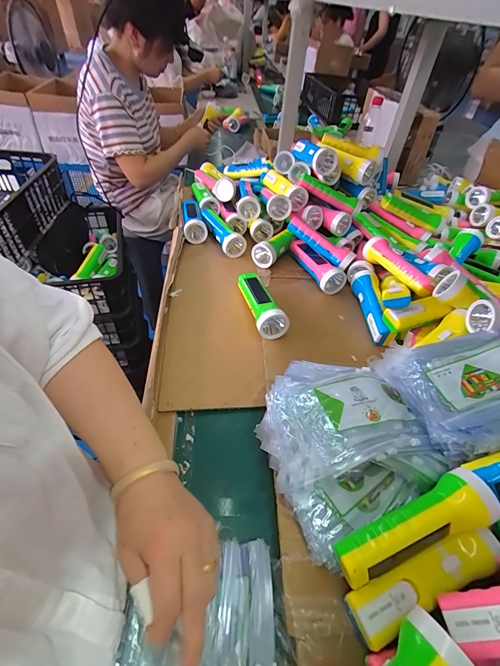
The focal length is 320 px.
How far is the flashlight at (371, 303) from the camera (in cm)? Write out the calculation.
Edge pixels: (355, 261), (388, 345)
True span: about 17.5 cm
Apparent span = sqrt((388 - 355)^2 + (345 - 261)^2) = 90 px
Depth = focal length * true span / apparent span = 320 * 17.5 / 90 = 62.2 cm
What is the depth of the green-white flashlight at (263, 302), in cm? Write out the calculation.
Edge pixels: (246, 273), (279, 338)
True span: about 13.5 cm
Apparent span = sqrt((279 - 246)^2 + (338 - 273)^2) = 73 px
Depth = focal length * true span / apparent span = 320 * 13.5 / 73 = 59.2 cm
